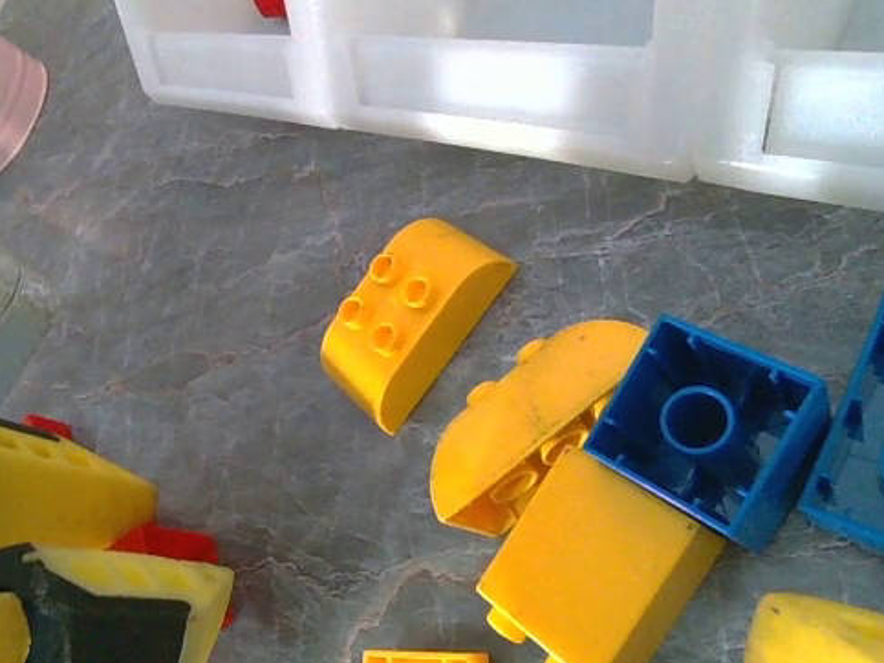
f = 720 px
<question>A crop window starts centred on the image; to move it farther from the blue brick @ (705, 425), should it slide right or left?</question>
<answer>left</answer>
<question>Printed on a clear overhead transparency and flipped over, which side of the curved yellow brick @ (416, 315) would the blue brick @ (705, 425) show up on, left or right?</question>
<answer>left</answer>
